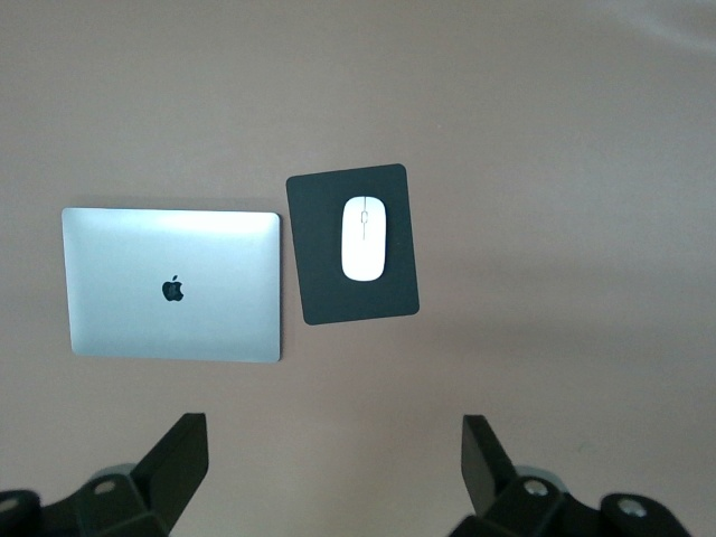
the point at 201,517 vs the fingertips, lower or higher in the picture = lower
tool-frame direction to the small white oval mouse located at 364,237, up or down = up
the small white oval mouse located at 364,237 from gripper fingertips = 427 mm
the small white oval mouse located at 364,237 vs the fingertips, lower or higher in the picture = higher
